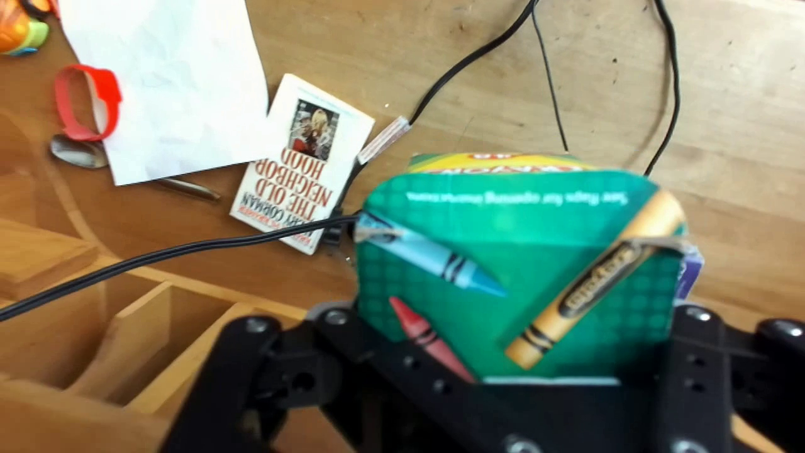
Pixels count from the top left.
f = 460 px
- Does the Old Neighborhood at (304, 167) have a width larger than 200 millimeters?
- No
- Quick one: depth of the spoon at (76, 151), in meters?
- ~0.547 meters
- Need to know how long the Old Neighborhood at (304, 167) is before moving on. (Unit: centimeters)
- ~16.9 centimeters
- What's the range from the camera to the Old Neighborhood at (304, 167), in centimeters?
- ~51.4 centimeters
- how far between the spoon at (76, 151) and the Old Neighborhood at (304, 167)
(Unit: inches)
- ~11.0 inches
